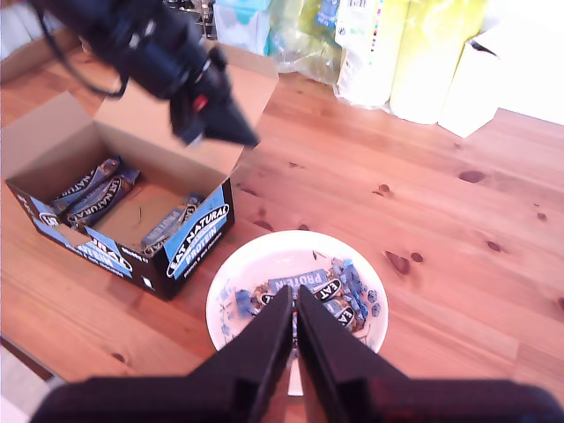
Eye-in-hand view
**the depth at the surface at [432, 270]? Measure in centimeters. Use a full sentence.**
Along the camera's viewing axis, the surface at [432, 270] is 50.1 centimeters out.

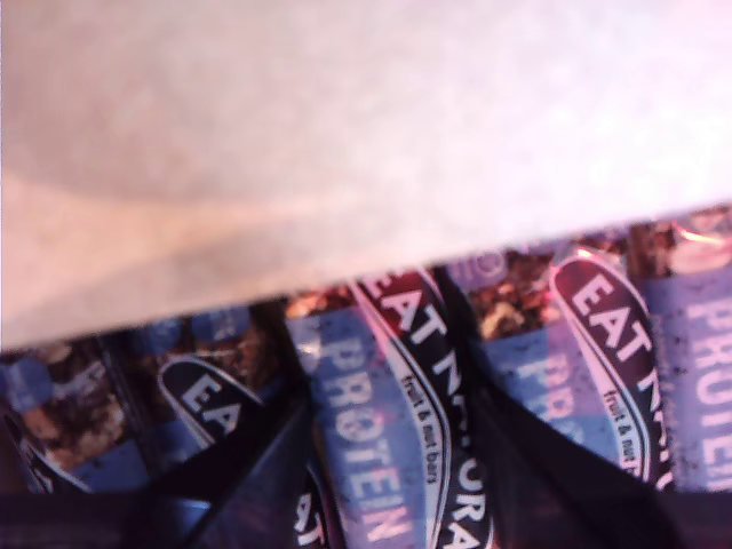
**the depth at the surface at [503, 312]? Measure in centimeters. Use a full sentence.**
Along the camera's viewing axis, the surface at [503, 312] is 11.3 centimeters out.

